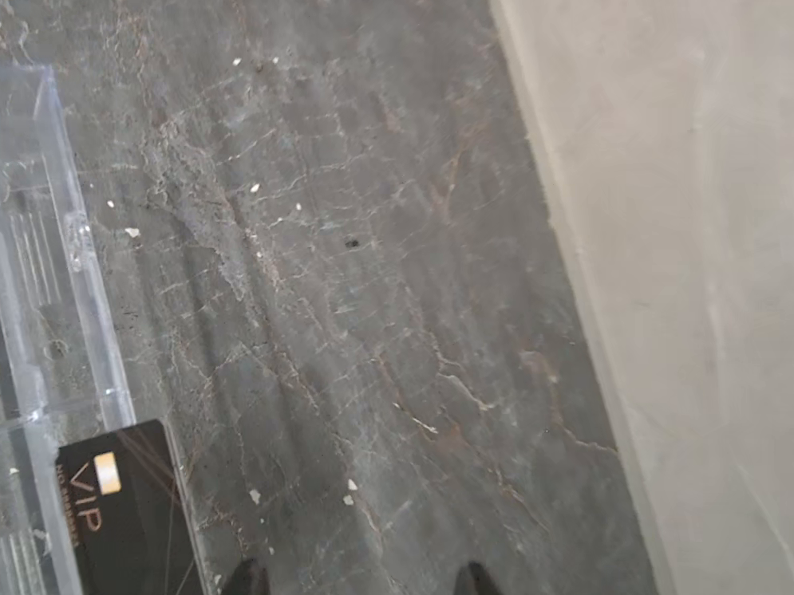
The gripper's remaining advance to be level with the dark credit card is 5.3 centimeters.
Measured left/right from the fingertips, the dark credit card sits 7.0 centimeters left.
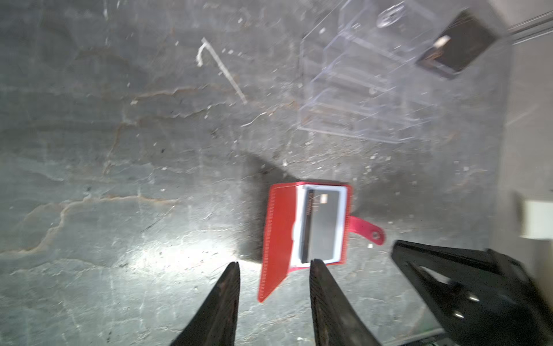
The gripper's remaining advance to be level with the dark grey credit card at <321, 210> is 13.6 centimeters.
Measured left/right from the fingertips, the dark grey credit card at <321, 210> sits 6.1 centimeters right.
